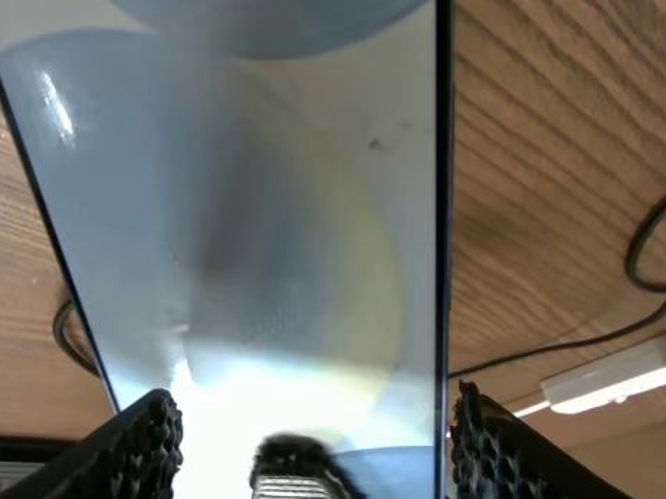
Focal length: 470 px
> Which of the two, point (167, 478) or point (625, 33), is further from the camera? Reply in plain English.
Point (625, 33) is deeper.
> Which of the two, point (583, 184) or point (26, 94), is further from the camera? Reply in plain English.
Point (583, 184) is deeper.
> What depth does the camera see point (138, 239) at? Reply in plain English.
About 7.3 centimetres.
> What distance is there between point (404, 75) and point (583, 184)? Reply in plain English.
That's roughly 17.2 centimetres.
